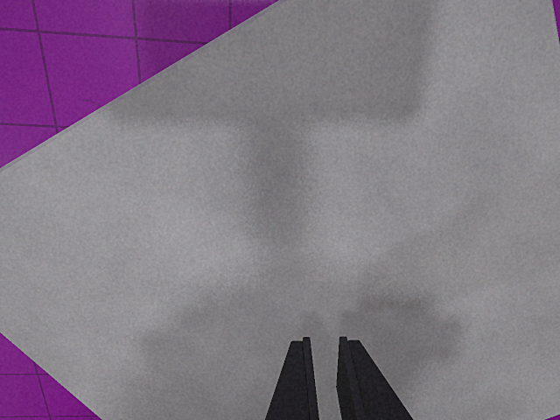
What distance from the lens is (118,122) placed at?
0.260ft

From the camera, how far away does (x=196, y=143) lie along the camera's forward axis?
8.2cm

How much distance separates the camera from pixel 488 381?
0.396 ft

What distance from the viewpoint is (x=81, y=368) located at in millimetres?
108

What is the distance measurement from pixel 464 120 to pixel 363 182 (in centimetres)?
2.6

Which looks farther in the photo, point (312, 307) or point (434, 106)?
point (312, 307)

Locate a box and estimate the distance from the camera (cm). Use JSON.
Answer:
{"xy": [304, 218], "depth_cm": 9.2}

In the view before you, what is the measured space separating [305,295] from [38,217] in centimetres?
7.0

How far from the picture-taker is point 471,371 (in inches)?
4.66

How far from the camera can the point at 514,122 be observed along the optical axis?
0.085 meters

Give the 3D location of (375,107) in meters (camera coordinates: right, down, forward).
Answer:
(0.021, -0.023, 0.081)

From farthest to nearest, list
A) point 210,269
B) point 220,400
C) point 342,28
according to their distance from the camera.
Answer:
point 220,400 → point 210,269 → point 342,28

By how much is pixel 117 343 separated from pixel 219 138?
2.64 inches

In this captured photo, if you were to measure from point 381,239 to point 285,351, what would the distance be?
0.148ft

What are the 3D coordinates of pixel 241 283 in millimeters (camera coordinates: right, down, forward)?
(-10, 20, 99)

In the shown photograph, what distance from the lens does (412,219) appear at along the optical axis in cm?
9.4

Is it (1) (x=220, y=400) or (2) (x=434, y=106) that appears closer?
(2) (x=434, y=106)

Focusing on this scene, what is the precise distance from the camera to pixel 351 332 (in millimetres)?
108
